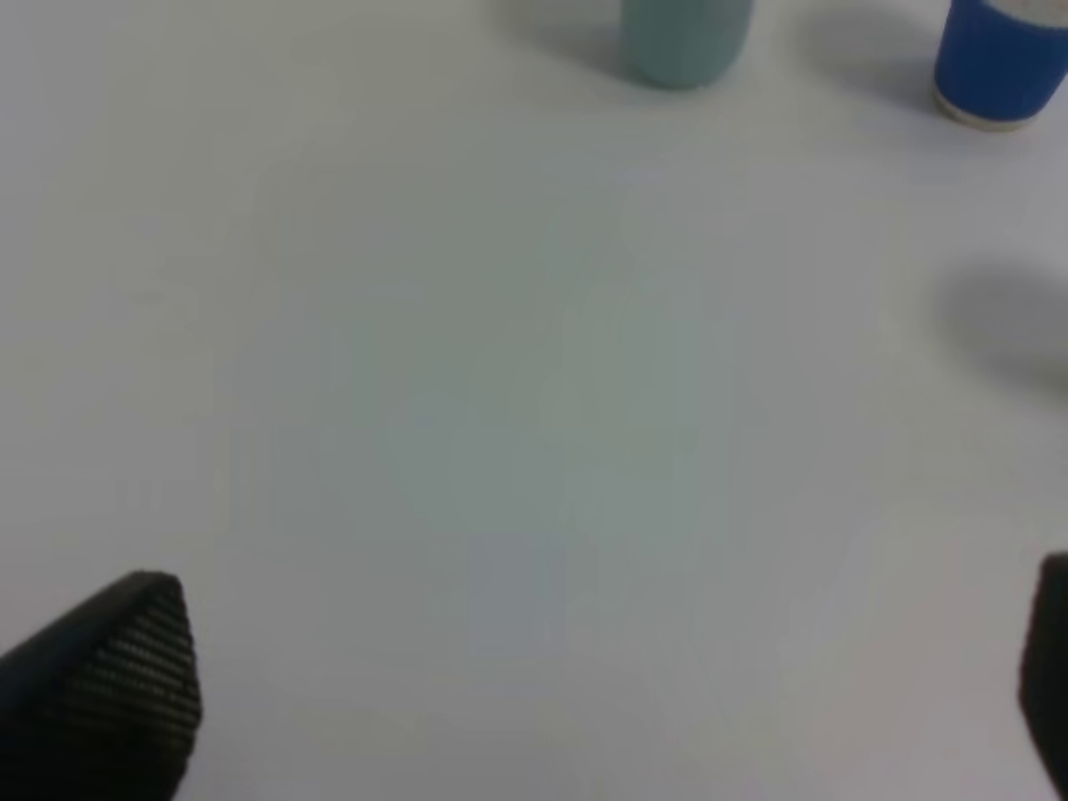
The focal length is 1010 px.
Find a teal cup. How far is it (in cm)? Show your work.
Pixel: (680, 42)
Opposite edges: (623, 44), (741, 44)
Apparent span = 741 − 623 = 118 px
Physical span ≈ 5.2 cm
Depth = focal length × physical span / apparent span = 1010 × 5.2 / 118 = 44.5 cm
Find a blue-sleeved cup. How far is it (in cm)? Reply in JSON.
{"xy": [1003, 57], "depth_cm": 41.0}
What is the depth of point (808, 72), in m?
0.484
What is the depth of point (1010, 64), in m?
0.411
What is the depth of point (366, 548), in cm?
32.1
